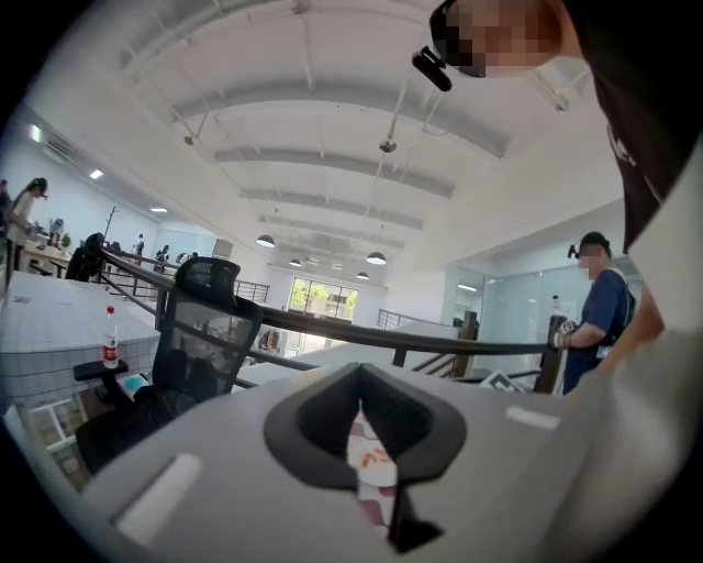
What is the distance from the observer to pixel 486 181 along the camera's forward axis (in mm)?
2139

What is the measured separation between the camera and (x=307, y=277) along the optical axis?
560.3 cm

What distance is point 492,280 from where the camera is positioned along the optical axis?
11.695 ft

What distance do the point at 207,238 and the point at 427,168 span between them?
20.233ft

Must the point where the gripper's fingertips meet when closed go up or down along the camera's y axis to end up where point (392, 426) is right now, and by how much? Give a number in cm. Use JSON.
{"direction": "down", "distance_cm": 2.0}

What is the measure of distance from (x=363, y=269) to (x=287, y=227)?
3047 millimetres

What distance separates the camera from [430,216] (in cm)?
408.7

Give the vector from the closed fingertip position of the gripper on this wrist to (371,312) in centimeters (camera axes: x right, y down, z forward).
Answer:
(54.3, 101.4, 542.4)

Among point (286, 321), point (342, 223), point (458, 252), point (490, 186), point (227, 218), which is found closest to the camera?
point (286, 321)

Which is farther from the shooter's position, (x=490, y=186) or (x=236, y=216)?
(x=236, y=216)

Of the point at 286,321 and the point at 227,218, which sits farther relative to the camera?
the point at 227,218

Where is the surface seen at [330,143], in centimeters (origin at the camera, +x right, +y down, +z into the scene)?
(-46.9, -254.2, 251.2)

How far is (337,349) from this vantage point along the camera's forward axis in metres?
1.990

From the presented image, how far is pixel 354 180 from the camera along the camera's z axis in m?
3.357

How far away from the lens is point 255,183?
11.974ft

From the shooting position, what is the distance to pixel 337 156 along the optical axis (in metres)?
2.838

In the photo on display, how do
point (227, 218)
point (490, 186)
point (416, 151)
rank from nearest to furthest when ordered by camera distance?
point (490, 186) < point (416, 151) < point (227, 218)

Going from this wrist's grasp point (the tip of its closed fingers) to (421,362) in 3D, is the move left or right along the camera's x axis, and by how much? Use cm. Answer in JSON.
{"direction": "right", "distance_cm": 97.5}

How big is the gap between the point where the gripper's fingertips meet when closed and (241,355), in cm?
58.2

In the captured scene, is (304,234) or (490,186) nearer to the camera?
(490,186)

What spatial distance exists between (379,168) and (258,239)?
3329 millimetres

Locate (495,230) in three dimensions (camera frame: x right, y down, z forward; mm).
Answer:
(2124, -775, 2007)

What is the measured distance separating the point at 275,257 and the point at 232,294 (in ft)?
18.886

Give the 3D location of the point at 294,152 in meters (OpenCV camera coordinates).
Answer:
(-1.239, -2.643, 2.768)

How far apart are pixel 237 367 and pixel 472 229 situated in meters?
3.480

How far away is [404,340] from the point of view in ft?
2.358

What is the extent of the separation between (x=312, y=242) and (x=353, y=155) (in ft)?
11.438
